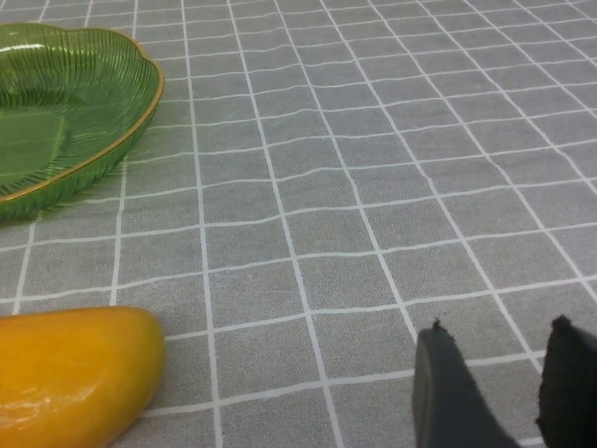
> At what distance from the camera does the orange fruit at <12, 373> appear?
19.1 centimeters
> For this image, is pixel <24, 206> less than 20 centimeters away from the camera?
Nope
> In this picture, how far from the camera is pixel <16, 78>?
45.2 centimeters
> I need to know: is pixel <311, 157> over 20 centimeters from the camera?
Yep
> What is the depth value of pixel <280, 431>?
22.9 centimeters
